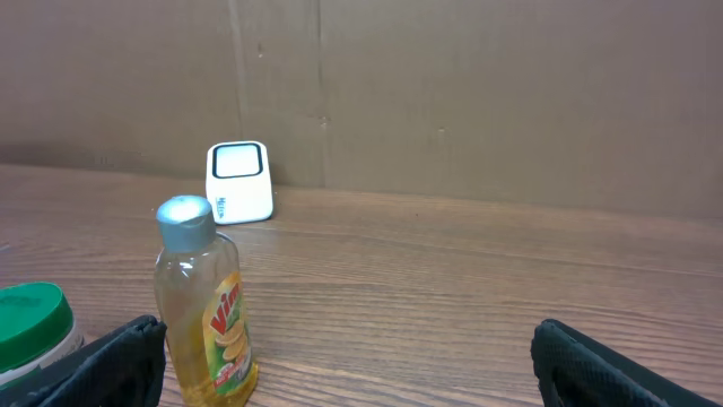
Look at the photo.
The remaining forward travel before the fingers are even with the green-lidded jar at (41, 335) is 8.8 centimetres.
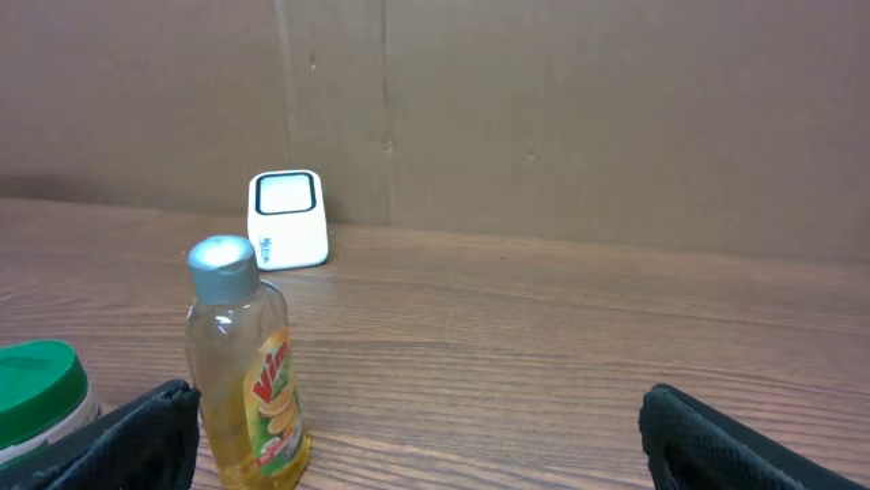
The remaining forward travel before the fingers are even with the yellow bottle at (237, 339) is 11.0 centimetres.
